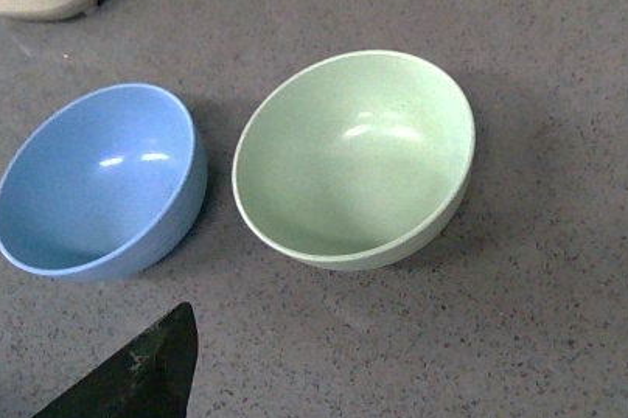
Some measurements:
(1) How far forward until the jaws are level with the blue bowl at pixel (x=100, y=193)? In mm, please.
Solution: 280 mm.
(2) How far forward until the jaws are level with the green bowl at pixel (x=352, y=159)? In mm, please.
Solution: 268 mm.
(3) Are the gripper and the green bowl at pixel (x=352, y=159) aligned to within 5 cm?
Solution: No.
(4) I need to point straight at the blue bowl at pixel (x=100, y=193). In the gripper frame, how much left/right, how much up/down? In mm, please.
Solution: Left 202 mm and down 146 mm.
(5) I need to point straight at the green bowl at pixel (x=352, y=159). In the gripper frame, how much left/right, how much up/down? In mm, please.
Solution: Left 30 mm and down 113 mm.
